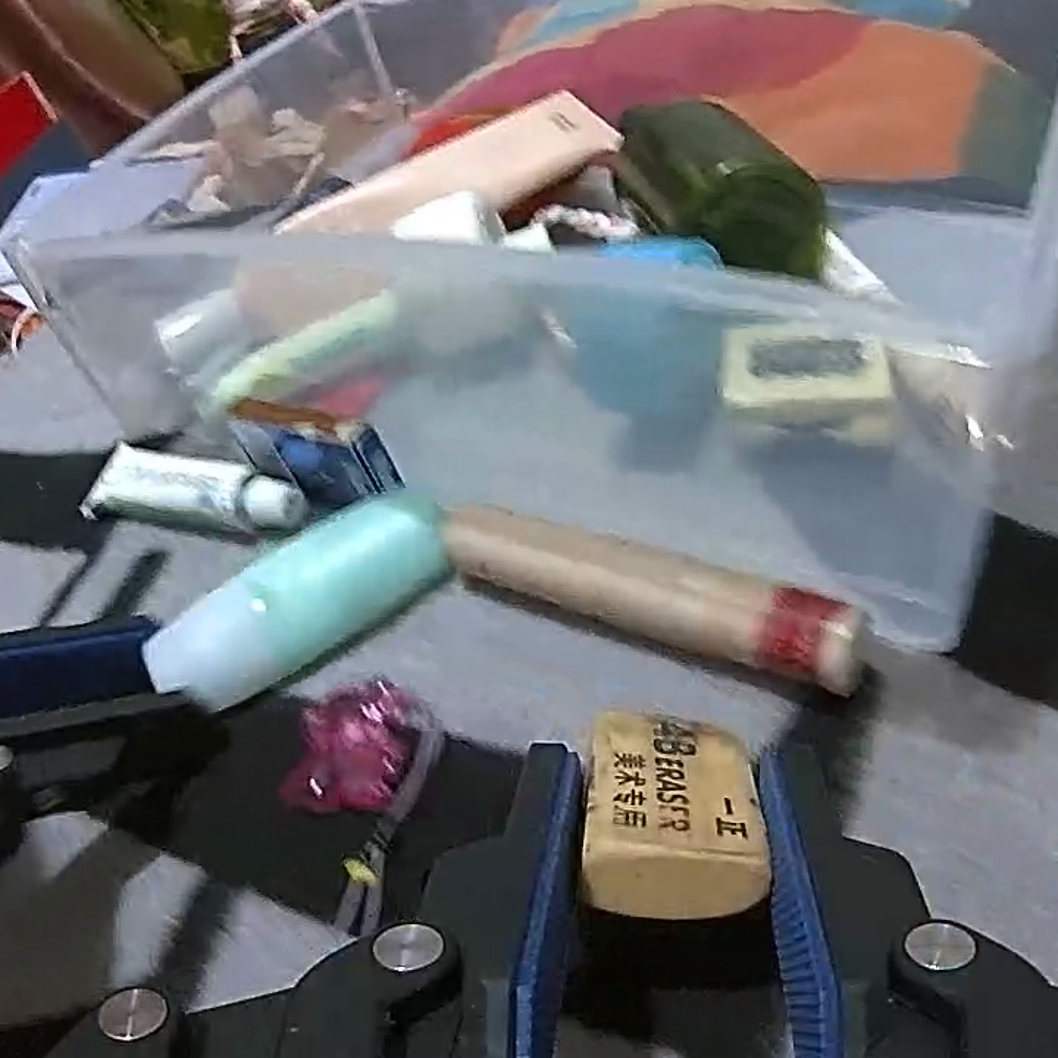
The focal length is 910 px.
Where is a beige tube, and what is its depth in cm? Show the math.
Position in the image: (697, 607)
Edge pixels: (640, 637), (665, 549)
Apparent size = √((665 − 640)² + (637 − 549)²) = 91 px
Real size ≈ 1.6 cm
Distance from the camera = focal length × real size / apparent size = 910 × 1.6 / 91 = 16.0 cm
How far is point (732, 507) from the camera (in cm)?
14.6
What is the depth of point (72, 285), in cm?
19.2
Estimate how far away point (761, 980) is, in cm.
12.4
